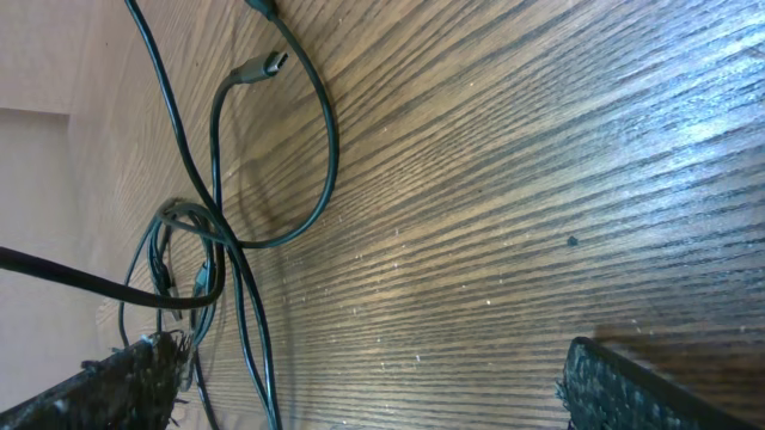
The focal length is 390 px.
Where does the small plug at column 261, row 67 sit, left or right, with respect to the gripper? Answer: left
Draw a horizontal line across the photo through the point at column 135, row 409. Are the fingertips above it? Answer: yes
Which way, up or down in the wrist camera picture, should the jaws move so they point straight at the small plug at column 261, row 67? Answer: up
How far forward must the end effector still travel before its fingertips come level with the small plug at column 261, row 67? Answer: 0.161 m
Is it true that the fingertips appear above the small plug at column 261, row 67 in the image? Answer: no
